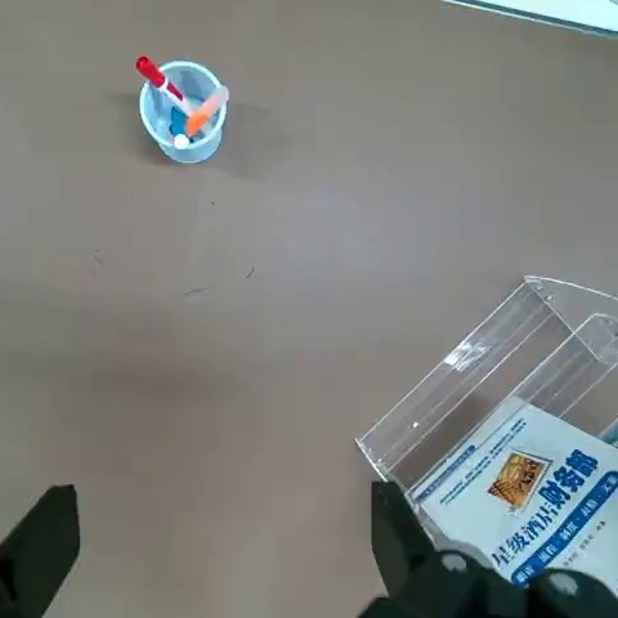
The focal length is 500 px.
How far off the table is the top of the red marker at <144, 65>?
It reaches 12.8 centimeters.
